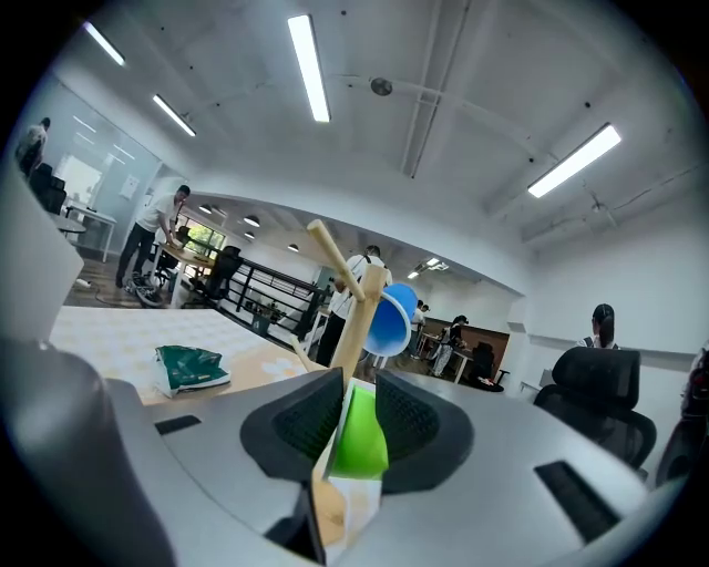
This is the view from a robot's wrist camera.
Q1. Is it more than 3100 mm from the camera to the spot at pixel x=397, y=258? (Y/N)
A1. Y

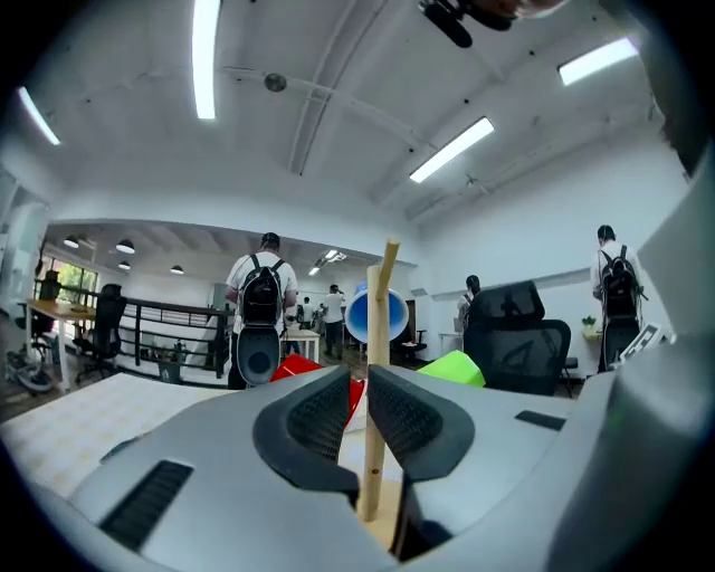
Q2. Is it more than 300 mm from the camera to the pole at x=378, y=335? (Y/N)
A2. N

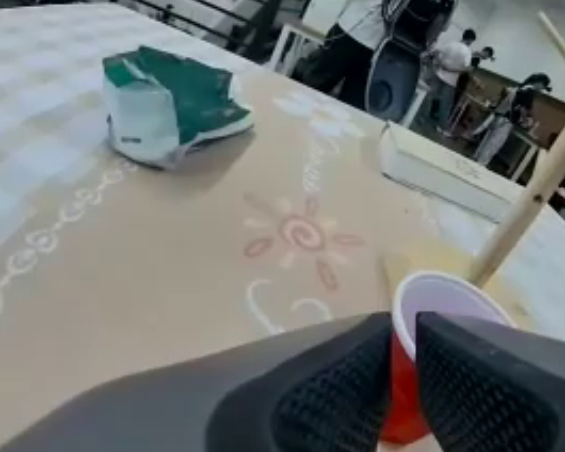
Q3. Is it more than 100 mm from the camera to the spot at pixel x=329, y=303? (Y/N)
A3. Y

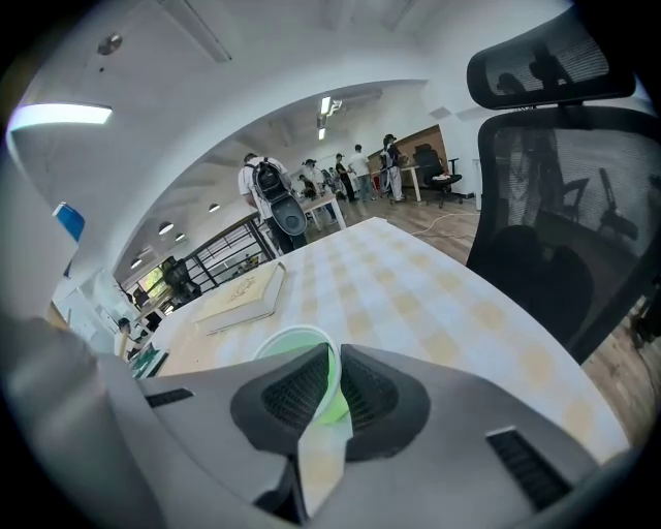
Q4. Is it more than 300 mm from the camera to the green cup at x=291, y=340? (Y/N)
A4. N

